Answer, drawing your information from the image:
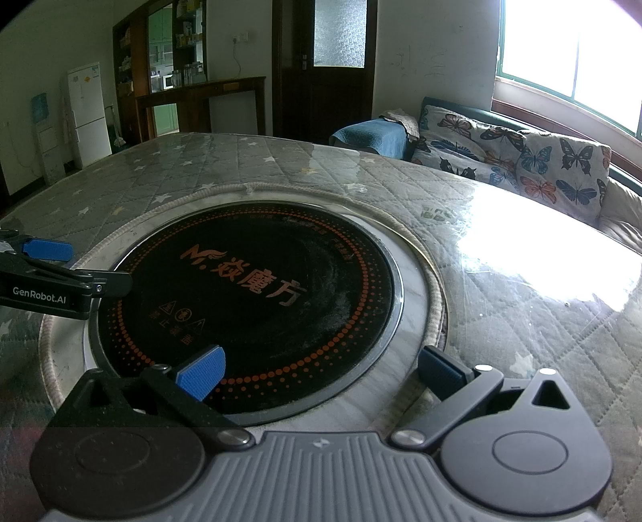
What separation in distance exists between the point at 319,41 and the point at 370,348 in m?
2.767

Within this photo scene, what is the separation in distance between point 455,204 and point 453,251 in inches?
4.37

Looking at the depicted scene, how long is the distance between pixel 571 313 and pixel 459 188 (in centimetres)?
24.0

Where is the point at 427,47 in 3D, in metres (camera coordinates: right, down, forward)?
(0.676, -1.469, 1.397)

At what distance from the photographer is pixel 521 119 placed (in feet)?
4.809

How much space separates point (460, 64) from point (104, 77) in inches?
189.16

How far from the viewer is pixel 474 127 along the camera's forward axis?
1346 millimetres

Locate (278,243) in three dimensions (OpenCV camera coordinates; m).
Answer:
(-0.037, -0.028, 0.250)

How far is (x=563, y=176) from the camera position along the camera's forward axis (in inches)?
45.09

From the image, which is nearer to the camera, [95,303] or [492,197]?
[95,303]

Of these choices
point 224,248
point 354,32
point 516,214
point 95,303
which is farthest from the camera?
point 354,32

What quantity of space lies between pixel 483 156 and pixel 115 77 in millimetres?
5177

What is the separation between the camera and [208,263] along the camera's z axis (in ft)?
0.746

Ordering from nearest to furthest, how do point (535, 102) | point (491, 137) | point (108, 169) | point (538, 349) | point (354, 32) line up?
1. point (538, 349)
2. point (108, 169)
3. point (491, 137)
4. point (535, 102)
5. point (354, 32)

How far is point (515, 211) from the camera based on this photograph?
32.9cm

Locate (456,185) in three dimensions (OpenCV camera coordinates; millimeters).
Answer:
(188, -128, 373)

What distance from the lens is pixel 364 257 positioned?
23.9 cm

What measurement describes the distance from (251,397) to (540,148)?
1.775 metres

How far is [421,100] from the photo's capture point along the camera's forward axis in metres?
1.612

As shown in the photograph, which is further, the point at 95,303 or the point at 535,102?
the point at 535,102

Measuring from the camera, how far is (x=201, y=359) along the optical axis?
10.3 centimetres

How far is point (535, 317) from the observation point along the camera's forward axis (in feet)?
0.589

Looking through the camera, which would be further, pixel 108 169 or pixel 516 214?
pixel 108 169
